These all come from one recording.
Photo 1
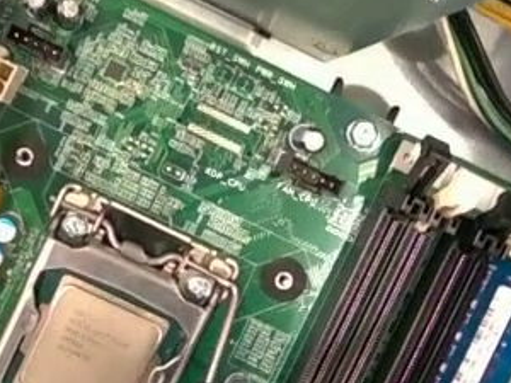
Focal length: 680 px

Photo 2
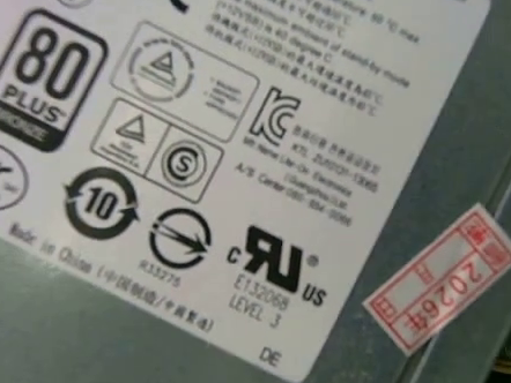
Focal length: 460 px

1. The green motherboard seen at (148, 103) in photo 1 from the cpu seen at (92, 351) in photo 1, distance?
6.6 centimeters.
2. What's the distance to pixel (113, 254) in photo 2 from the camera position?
4.5 centimeters.
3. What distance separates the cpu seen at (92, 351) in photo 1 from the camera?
17.0 centimeters.
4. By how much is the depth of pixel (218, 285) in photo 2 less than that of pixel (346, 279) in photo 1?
13.9 centimeters.
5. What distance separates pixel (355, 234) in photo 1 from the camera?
18.7 centimeters.
